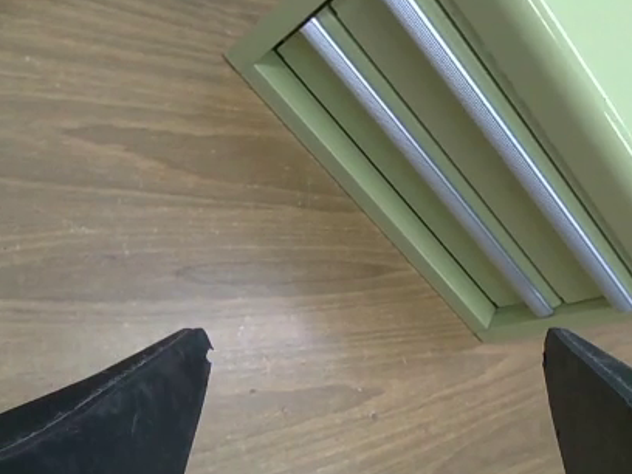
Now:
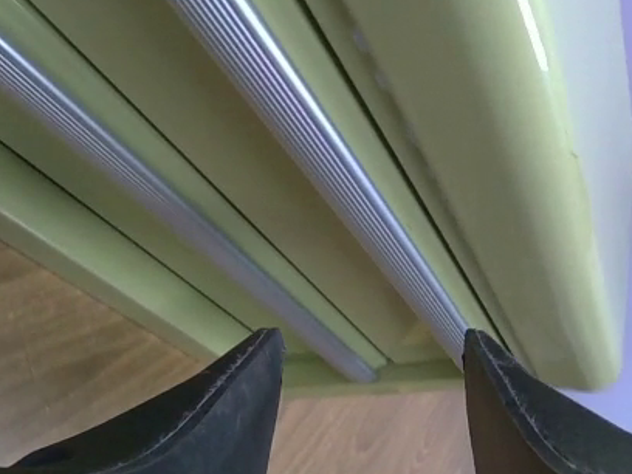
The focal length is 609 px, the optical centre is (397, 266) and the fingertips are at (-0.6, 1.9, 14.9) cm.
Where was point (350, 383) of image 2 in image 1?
[534, 317]
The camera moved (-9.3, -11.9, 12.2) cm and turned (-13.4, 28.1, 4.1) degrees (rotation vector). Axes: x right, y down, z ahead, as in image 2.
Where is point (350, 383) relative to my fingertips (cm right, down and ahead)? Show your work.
Match in image 1: (534, 317)
Lens distortion: small
With the camera's turn undone = (534, 317) rotated by (13.4, -28.1, -4.1) degrees = (226, 172)
Disparity in y = 172 - 383 = -211 px
Pixels from centre = 172 - 266 = -94 px
Depth = (focal length * move down - pixels from centre * move ahead) / disparity = (609 * (-11.9) - (-94) * 12.2) / (-211) = (-7247.1 - (-1146.8)) / (-211) = -6100.3 / (-211) = 28.9 cm
Right of the camera = (x - centre x) * depth / focal length = (350 - 397) * 28.9 / 609 = -2.2 cm
Down from the camera = (y - centre y) * depth / focal length = (383 - 266) * 28.9 / 609 = 5.6 cm
From the fingertips = (right, down, depth) - fingertips = (-2.2, 5.6, 28.9) - (-0.6, 1.9, 14.9) = (-1.6, 3.7, 14.0) cm
Between the fingers? no
